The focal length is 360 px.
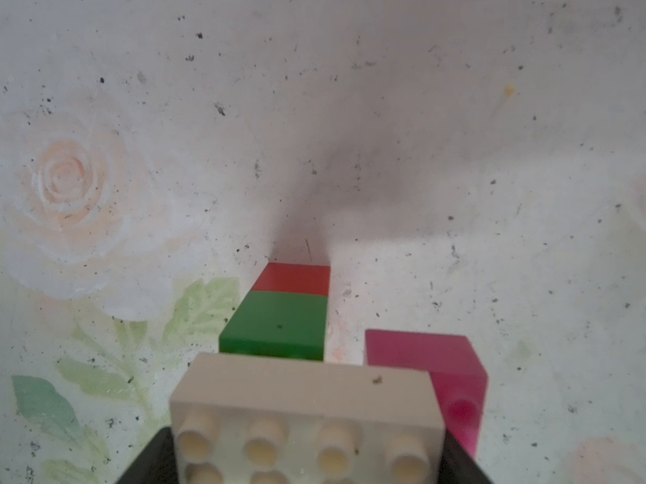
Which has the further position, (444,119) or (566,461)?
(566,461)

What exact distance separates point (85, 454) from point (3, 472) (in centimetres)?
6.1

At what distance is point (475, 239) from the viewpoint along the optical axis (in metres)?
0.175

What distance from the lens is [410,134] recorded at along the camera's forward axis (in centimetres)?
16.6

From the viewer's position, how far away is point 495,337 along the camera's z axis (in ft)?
0.606

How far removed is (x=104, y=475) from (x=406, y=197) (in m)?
0.233

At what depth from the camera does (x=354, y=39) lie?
0.519 feet

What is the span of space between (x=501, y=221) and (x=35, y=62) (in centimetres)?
23.2

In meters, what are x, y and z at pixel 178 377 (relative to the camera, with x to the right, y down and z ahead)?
(-0.081, 0.070, 0.199)

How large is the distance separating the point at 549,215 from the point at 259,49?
149 mm

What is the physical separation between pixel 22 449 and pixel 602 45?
1.189 feet

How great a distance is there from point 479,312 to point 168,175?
0.165 metres

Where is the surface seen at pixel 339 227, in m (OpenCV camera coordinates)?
(0.008, -0.007, 0.176)

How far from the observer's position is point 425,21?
15.6cm

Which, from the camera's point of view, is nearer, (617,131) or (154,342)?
(617,131)

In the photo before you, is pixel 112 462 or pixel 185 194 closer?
pixel 185 194

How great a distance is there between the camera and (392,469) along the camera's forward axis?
0.081 meters

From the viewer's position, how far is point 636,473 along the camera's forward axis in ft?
0.647

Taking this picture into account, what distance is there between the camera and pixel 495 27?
6.11 inches

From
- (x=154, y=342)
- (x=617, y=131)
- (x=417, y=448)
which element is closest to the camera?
(x=417, y=448)

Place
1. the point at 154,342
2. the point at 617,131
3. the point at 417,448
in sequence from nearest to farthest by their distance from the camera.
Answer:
1. the point at 417,448
2. the point at 617,131
3. the point at 154,342

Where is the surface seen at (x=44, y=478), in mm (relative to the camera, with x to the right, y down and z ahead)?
(-174, 137, 219)

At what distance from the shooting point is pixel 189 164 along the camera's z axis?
173 millimetres
